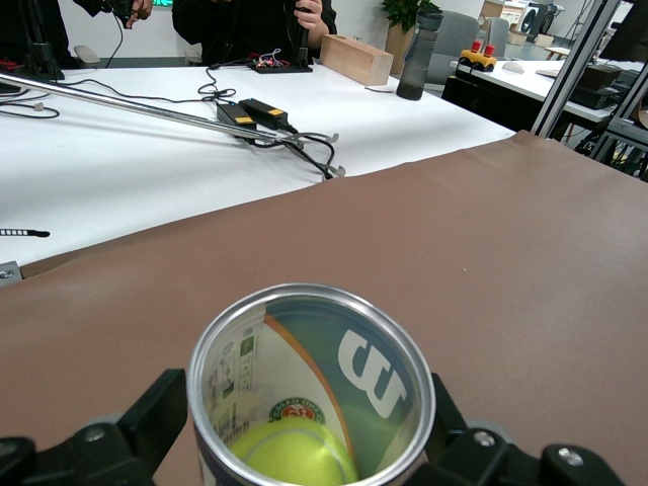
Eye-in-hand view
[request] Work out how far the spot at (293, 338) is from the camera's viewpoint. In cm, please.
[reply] 16.5
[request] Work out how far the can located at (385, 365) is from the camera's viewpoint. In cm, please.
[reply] 15.4
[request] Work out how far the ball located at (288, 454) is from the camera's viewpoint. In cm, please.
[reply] 16.6
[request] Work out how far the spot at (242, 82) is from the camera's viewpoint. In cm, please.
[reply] 101.3
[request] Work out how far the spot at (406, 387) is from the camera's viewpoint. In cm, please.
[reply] 14.5
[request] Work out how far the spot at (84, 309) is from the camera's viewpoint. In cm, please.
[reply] 36.8
